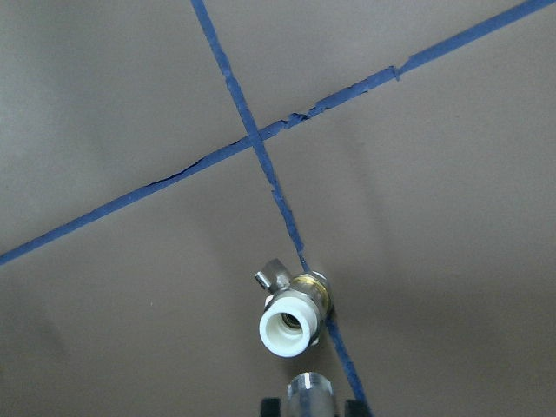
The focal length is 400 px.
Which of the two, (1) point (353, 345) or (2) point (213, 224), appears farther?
(2) point (213, 224)

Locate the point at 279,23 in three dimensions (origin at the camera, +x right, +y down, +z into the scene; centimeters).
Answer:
(0.0, -15.3, 33.6)

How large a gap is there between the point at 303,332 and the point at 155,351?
202 mm

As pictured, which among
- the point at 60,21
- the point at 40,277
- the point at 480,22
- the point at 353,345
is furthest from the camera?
the point at 40,277

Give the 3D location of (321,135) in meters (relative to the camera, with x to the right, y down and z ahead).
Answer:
(0.035, -0.059, 0.333)

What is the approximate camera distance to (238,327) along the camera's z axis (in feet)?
1.191

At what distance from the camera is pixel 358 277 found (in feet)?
1.092

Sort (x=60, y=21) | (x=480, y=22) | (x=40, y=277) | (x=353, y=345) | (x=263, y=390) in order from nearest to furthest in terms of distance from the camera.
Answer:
(x=480, y=22), (x=353, y=345), (x=263, y=390), (x=60, y=21), (x=40, y=277)

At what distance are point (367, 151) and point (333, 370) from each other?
0.614 ft

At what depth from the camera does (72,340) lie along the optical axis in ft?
1.346

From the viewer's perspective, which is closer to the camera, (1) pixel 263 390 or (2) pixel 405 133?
(2) pixel 405 133

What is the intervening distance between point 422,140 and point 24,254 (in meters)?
0.405

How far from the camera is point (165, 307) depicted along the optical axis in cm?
38.0

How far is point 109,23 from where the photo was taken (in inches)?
14.81

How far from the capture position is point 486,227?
1.003 ft

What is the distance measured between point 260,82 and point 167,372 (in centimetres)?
28.3

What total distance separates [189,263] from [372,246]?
0.543 feet

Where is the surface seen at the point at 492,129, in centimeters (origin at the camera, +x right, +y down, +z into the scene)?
(15.9, -5.8, 30.0)

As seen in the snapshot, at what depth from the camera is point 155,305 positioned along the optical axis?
1.258 ft

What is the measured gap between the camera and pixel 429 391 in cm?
32.4

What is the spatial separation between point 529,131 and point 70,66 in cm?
40.6

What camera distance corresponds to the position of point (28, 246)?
417 mm

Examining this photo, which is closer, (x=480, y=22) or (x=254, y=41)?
(x=480, y=22)
